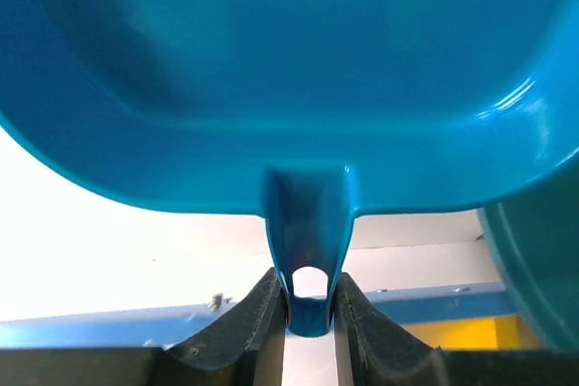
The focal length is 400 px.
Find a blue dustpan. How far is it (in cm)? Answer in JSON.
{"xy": [307, 108], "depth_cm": 9.8}
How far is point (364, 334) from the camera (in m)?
0.09
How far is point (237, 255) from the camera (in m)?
0.60
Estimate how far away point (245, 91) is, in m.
0.10
